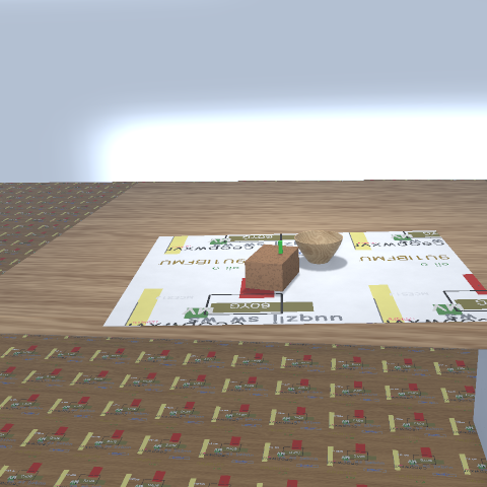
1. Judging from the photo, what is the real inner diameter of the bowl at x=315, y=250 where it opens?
8 cm.
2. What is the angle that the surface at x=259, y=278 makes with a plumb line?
0°.
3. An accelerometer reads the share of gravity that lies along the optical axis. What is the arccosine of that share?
73°.
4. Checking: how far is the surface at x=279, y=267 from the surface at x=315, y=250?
12 cm.
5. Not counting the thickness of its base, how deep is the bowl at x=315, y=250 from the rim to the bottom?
4 cm.
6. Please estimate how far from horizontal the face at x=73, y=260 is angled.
0°.
